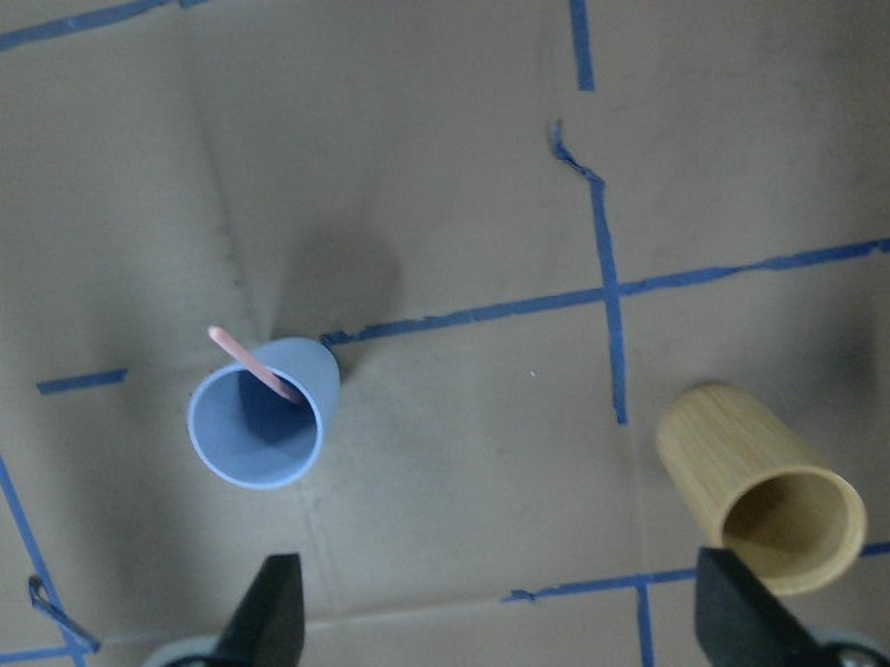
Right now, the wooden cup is thirty-four centimetres from the gripper tips.
